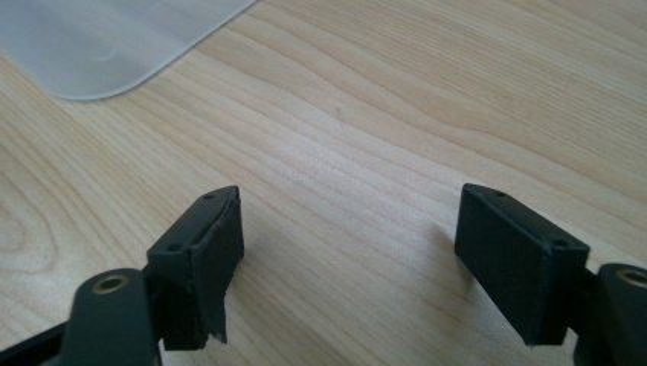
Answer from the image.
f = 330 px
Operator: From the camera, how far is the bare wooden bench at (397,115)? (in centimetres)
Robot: About 13.3 centimetres from the camera.
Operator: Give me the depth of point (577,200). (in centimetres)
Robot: Close to 11.4 centimetres.
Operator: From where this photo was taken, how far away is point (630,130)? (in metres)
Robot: Somewhere near 0.129 metres.
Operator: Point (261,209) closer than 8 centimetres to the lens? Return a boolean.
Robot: false
